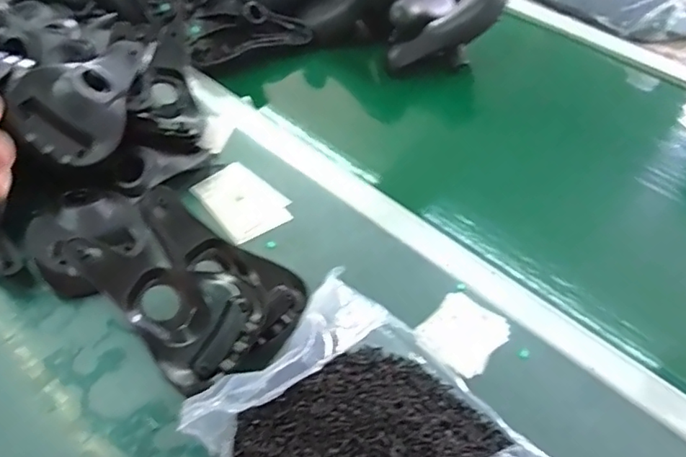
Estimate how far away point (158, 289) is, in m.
0.486
